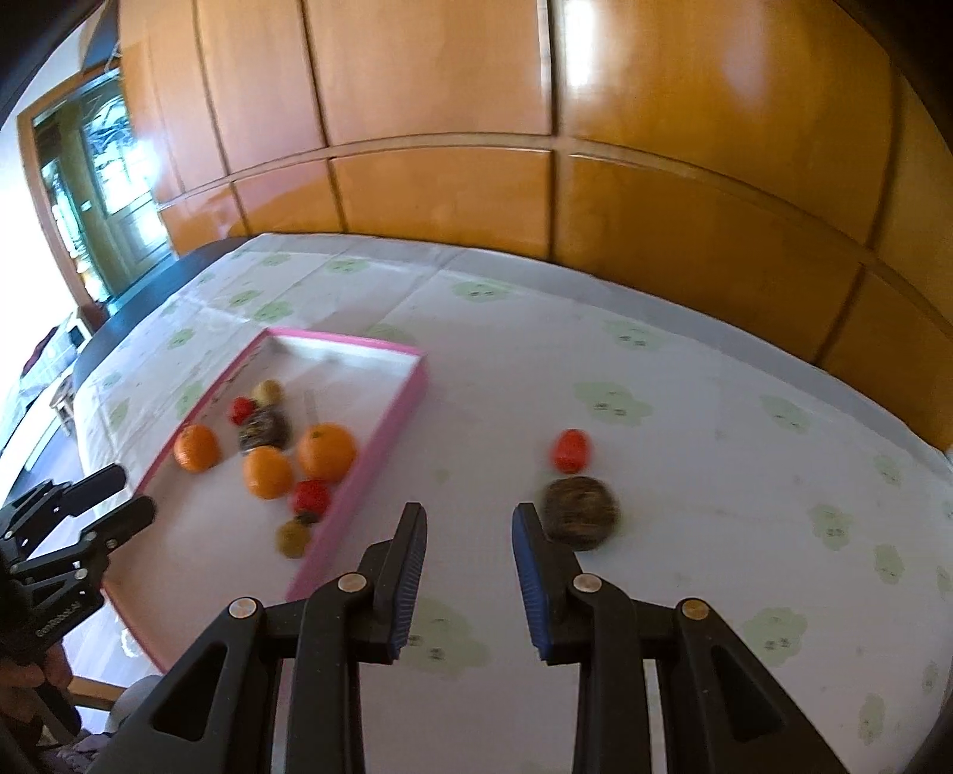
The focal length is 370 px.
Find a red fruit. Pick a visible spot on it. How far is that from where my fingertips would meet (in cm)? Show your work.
Where the fingertips would meet: pixel (472, 516), depth ≈ 12.9 cm
Red fruit: pixel (570, 450), depth ≈ 23.3 cm
Ahead = object depth - fingertip depth = 23.3 - 12.9 = 10.4 cm
Right of the fingertips ≈ 6.5 cm
Down from the fingertips ≈ -1.4 cm
Distance = √(ahead² + right² + down²) = √(10.4² + 6.5² + (-1.4)²) = 12.3 cm
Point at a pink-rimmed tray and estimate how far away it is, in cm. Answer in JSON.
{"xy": [206, 552], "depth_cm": 20.4}
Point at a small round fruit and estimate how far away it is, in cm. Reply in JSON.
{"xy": [266, 468], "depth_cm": 21.6}
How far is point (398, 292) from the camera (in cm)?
39.6
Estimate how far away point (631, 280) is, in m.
0.40
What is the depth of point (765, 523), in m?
0.20
